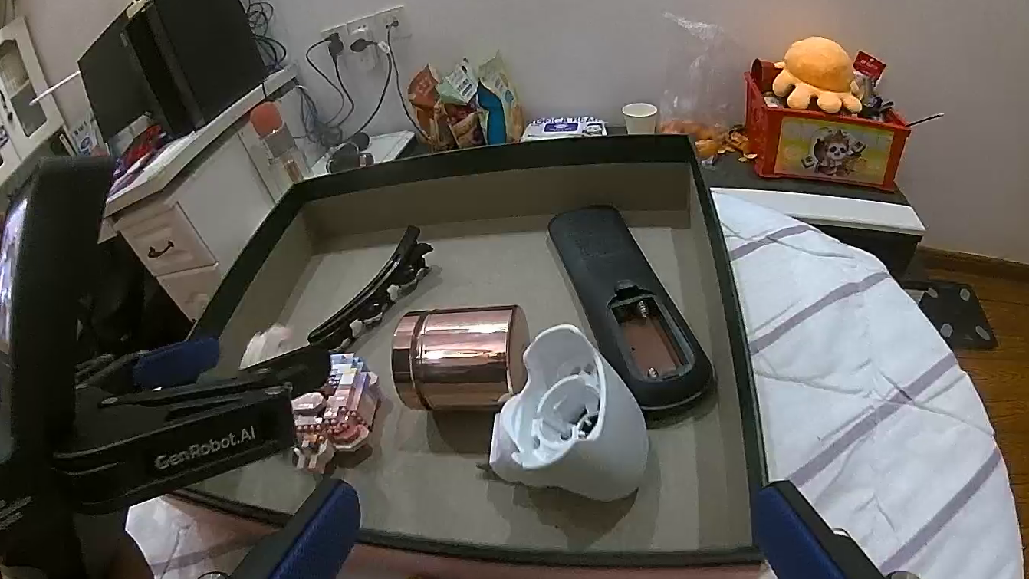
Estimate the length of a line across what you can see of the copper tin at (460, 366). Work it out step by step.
Real size ≈ 4.4 cm
Edge pixels: (458, 308), (463, 412)
Apparent size = √((463 - 458)² + (412 - 308)²) = 104 px
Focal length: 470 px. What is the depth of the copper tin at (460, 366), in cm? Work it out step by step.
Depth = focal length × real size / apparent size = 470 × 4.4 / 104 = 19.9 cm
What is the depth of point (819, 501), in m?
0.166
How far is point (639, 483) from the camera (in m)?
0.170
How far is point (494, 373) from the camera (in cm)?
18.5
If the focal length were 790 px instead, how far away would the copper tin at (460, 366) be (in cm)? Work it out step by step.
Depth = focal length × real size / apparent size = 790 × 4.4 / 104 = 33.4 cm
